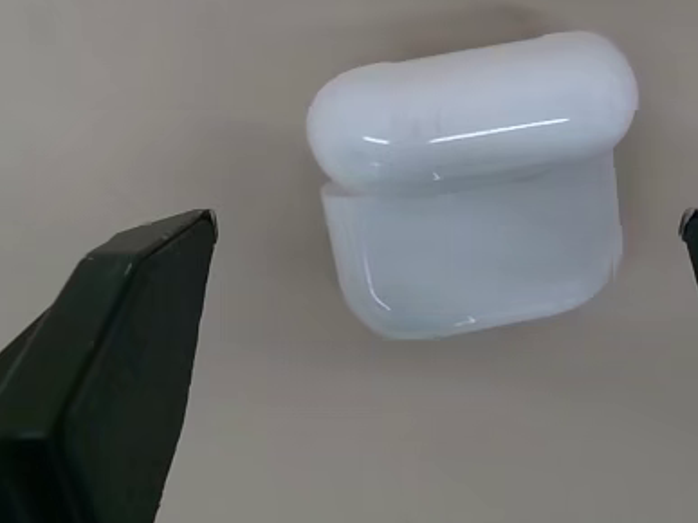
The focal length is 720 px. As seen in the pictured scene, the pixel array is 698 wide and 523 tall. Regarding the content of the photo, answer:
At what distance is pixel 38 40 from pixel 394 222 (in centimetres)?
6.5

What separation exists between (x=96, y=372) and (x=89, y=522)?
0.013 meters

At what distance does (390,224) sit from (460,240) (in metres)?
0.012

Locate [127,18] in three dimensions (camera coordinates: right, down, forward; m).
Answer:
(-0.036, -0.040, 0.115)

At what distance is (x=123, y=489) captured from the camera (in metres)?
0.072

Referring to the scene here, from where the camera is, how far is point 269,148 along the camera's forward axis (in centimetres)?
12.2

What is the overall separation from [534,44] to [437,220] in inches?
1.24

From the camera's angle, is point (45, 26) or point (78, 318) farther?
point (45, 26)

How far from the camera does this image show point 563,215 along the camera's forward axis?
11.8cm

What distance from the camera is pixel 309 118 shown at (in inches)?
4.19

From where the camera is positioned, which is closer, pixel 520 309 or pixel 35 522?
pixel 35 522

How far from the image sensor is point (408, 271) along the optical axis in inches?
4.64

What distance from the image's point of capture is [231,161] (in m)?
0.122

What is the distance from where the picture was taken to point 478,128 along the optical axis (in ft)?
0.331

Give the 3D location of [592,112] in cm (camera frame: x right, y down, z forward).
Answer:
(3.5, -2.2, 10.1)

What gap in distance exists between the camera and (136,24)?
116 mm

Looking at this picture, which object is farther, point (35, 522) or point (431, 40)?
point (431, 40)

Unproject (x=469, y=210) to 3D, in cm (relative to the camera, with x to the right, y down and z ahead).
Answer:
(2.0, -0.8, 11.6)

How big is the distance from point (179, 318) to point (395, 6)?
6.4 cm

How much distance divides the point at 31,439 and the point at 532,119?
2.93 inches

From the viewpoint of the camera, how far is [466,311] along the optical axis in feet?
0.398
